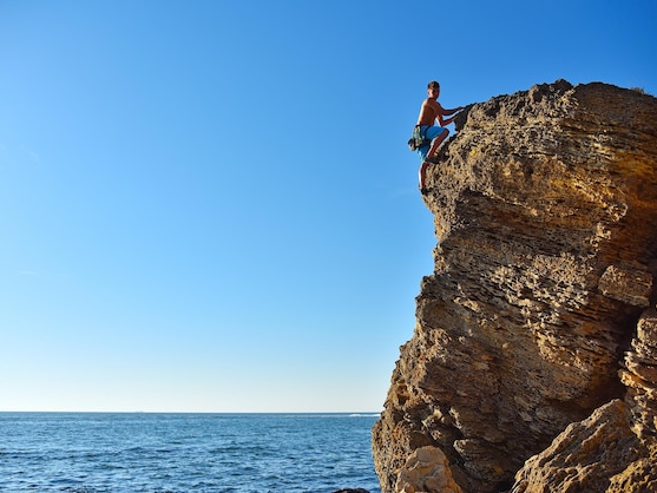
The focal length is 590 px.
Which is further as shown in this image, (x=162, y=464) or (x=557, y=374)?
(x=162, y=464)

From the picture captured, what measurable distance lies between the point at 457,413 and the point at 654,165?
7123 millimetres

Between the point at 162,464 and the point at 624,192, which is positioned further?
the point at 162,464

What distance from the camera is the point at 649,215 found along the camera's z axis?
42.7 ft

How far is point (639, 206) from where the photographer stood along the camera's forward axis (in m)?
12.9

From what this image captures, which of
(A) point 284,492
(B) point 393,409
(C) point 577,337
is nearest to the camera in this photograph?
(C) point 577,337

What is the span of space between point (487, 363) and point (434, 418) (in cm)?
228

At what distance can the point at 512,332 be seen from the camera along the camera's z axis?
13.6 meters

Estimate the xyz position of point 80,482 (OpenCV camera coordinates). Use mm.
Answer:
(-13567, 12953, 32022)

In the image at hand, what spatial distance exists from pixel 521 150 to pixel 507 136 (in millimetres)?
674

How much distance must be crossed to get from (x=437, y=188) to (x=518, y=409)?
6.26 metres

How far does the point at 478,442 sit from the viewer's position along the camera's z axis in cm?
1405

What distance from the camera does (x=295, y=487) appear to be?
29.6 meters

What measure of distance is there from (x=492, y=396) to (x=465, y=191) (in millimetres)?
5121

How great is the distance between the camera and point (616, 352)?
12.3 m

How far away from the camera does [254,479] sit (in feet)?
109

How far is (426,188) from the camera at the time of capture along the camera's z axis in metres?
17.0

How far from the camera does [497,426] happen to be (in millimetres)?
13906

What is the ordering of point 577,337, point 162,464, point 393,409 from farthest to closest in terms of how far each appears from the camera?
1. point 162,464
2. point 393,409
3. point 577,337

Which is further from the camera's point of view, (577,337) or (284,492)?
(284,492)

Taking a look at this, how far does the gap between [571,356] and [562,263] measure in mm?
2026

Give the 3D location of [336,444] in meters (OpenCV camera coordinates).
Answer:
(0.91, 21.89, 65.27)

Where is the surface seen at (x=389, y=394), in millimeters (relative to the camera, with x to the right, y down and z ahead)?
(1784, 4309, 17174)
